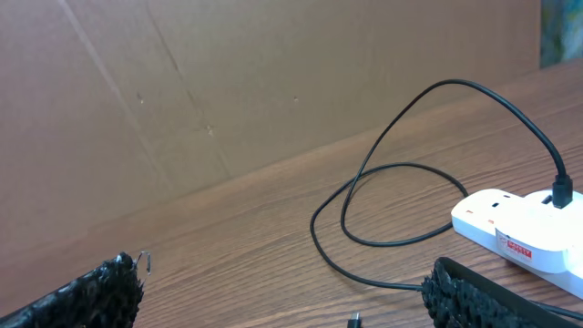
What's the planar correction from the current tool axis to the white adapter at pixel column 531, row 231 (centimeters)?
right: 18.5 cm; down: 7.0 cm
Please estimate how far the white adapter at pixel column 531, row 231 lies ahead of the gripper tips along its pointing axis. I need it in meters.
about 0.112 m
